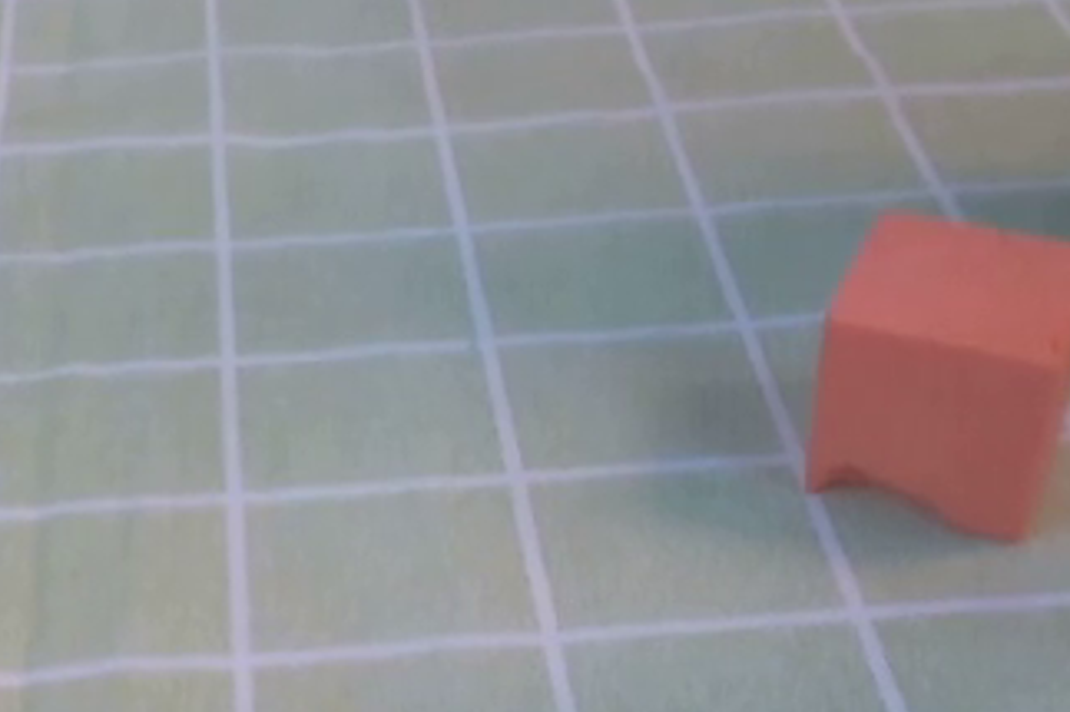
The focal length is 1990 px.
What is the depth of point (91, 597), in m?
0.321
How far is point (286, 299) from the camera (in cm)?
38.1
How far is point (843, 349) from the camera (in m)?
0.311
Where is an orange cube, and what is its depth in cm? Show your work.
Location: (955, 365)
Edges: (911, 502), (981, 226)
Span in pixels = √((981 - 911)² + (502 - 226)²) = 285 px
Actual span ≈ 4.6 cm
Depth = focal length · actual span / span in pixels = 1990 · 4.6 / 285 = 32.1 cm
